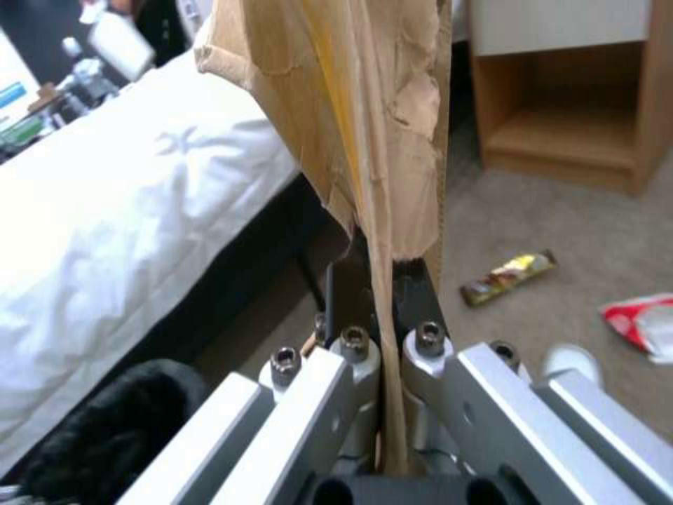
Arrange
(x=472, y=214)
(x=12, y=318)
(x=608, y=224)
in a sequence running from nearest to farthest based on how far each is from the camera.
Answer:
(x=12, y=318)
(x=608, y=224)
(x=472, y=214)

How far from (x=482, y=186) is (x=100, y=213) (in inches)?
38.27

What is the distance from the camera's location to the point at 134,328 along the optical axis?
61.3 centimetres

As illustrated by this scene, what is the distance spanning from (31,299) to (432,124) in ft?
2.14

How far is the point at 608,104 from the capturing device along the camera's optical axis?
923mm

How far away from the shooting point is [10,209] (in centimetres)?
53.4

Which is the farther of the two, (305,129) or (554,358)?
(554,358)

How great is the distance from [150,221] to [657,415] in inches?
33.88

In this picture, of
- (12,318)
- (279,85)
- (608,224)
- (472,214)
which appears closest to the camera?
(279,85)

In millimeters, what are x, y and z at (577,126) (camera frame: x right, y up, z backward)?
(655, 258, -922)

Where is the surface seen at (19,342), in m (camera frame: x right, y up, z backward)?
(-0.490, -0.105, -0.520)

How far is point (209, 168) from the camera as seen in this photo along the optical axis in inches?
24.98

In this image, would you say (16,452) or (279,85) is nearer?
(279,85)

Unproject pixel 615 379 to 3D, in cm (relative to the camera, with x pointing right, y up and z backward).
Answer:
(47.7, -16.4, -58.0)

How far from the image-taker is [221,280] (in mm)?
743

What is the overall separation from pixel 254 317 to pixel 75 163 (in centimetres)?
62.3

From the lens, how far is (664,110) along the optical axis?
2.547 ft

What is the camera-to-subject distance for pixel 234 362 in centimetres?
100.3

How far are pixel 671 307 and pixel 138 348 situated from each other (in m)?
0.97

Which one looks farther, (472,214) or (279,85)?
(472,214)

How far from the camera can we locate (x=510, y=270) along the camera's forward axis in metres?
0.78

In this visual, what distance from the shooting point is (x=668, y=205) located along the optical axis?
29.34 inches

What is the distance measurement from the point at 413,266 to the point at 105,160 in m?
0.62
